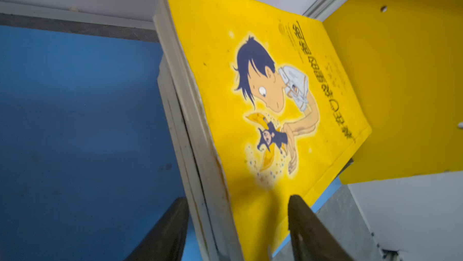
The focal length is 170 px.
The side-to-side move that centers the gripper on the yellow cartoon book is 0.9 inches right.
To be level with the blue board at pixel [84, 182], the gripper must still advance 0.4 inches.
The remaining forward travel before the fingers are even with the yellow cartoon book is 1.3 inches.
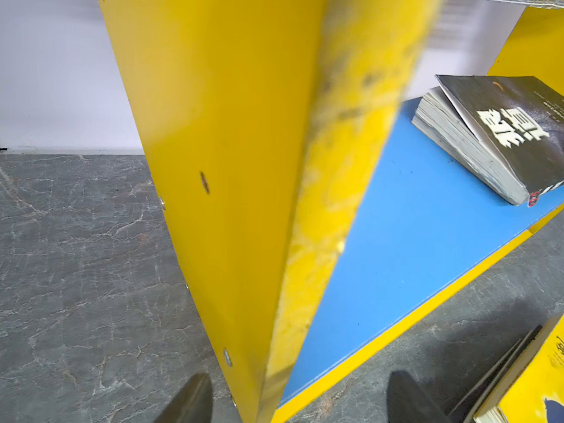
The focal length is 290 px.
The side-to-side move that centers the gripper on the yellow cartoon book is 8.4 inches right.
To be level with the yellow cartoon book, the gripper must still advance 3.4 inches.
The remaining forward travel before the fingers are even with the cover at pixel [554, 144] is 8.5 inches.
